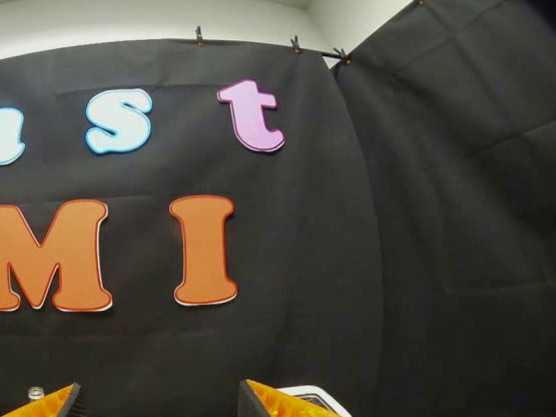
Operator: Tell me whether point (149, 362) is closer to the camera than point (377, 282).
Robot: yes
Operator: Tell me whether point (263, 210) is closer to the camera than point (210, 317).
Robot: no
Operator: Tell me whether point (26, 309) is closer to the camera than point (10, 81).
Robot: yes
Operator: How far is point (203, 377) from me, looking through this camera in cm? Roughly is fine.
Robot: 67 cm
Operator: Point (210, 317) to point (10, 81), how far in cm? Roughly is fine.
Robot: 98 cm
